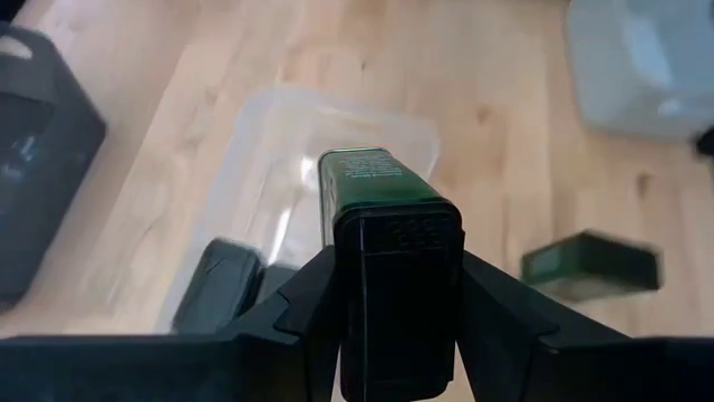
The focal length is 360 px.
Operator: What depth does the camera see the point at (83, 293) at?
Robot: 265 mm
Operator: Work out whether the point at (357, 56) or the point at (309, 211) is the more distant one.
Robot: the point at (357, 56)
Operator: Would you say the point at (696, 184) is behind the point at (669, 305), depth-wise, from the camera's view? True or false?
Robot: true
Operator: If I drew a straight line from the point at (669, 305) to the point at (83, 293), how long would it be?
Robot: 484 mm
